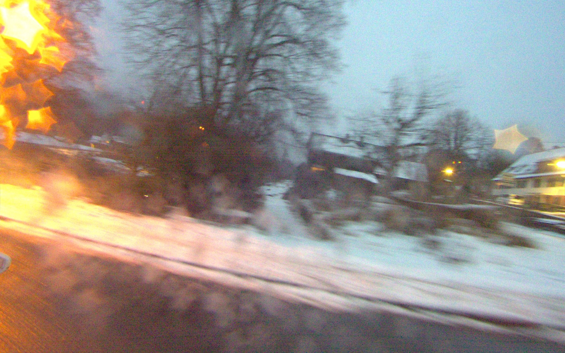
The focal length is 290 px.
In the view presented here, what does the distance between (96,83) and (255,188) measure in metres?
16.8

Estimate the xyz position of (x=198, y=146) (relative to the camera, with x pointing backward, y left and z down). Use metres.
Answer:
(-7.49, 2.20, -0.94)

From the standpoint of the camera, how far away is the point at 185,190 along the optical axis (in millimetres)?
8117

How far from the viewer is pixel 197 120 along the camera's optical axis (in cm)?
794

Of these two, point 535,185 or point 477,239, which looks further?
point 535,185

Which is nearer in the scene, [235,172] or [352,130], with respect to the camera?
[235,172]

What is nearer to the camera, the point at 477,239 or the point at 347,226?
the point at 477,239

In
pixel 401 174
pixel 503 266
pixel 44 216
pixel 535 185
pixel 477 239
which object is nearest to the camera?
pixel 503 266

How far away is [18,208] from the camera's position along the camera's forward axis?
682 cm

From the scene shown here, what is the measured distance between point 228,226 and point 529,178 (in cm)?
5756

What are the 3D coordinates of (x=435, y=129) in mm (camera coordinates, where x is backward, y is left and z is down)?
(-8525, -4460, -1553)

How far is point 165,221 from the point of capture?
7.11m

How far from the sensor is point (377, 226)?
8838 millimetres

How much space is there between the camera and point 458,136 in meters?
8.48

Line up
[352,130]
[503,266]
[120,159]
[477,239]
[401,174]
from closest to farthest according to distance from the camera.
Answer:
[503,266], [477,239], [120,159], [352,130], [401,174]

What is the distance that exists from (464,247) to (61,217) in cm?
912

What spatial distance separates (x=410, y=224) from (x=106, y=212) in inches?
311

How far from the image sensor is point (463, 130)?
344 inches

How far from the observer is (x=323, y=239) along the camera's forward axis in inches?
351

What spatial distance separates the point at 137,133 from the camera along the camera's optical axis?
8.10m

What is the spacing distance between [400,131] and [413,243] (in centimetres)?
1011

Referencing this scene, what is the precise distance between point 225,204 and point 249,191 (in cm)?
90

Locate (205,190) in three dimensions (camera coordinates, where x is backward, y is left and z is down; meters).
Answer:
(-8.29, 2.23, 0.16)
